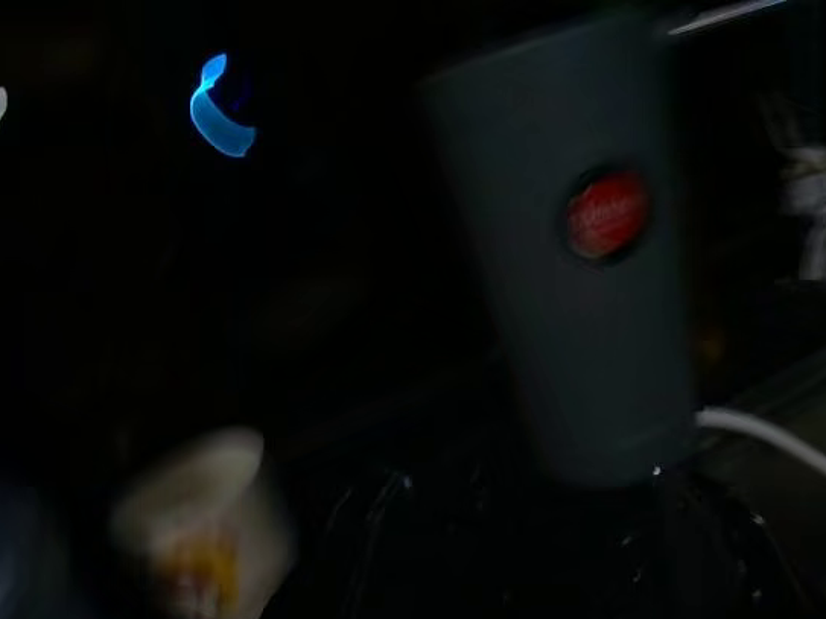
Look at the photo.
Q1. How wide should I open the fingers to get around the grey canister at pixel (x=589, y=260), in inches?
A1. 4.0 inches or so.

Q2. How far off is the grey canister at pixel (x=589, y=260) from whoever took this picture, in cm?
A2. It's roughly 30.2 centimeters from the lens.

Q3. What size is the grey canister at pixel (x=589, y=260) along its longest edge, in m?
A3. 0.237 meters or so.

